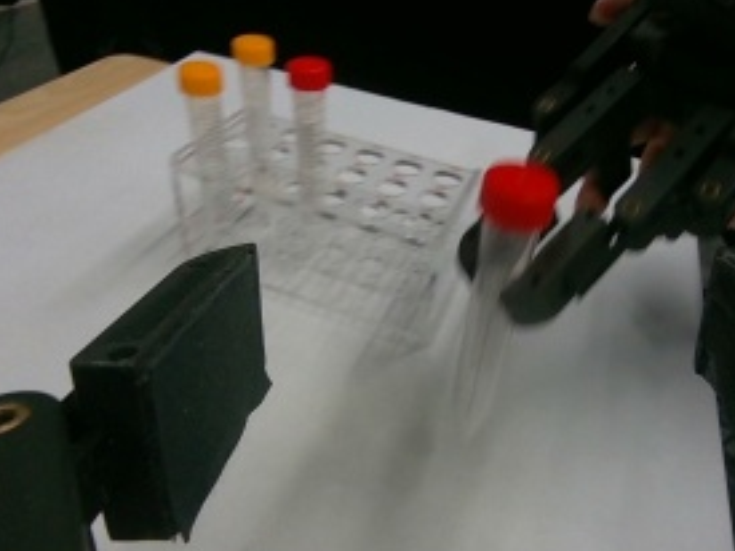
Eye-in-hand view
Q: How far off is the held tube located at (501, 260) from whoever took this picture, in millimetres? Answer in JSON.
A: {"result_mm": 166}
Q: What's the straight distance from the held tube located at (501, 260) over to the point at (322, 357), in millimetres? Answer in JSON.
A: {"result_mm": 167}
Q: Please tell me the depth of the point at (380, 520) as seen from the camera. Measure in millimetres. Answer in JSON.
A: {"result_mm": 248}
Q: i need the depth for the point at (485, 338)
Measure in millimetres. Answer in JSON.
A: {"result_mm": 189}
